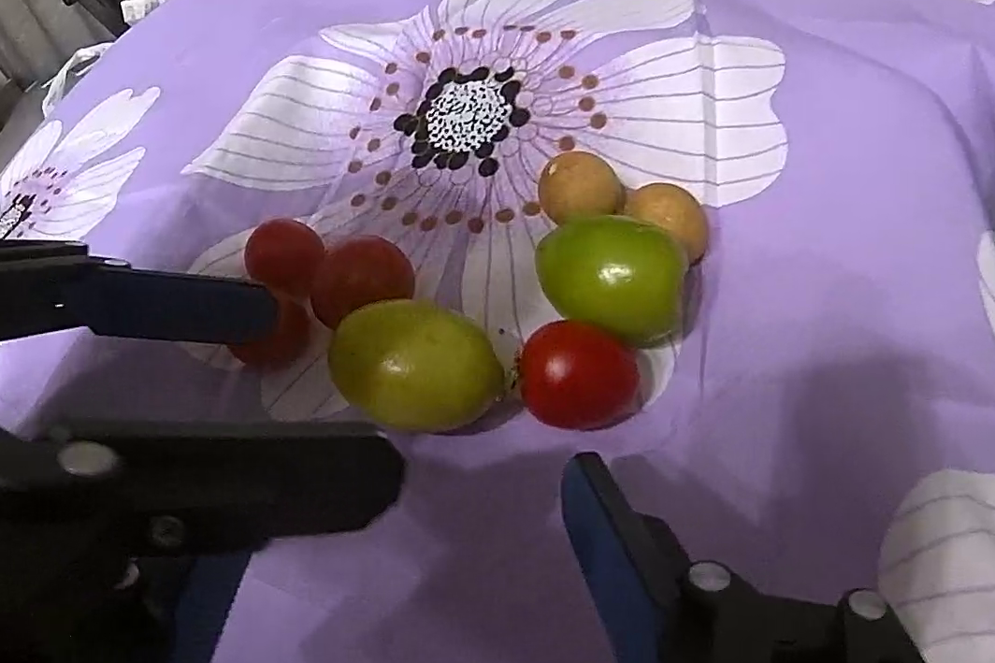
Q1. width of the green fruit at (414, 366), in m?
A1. About 0.045 m, judging by the image.

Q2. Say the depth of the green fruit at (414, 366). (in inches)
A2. Estimated at 5.4 in.

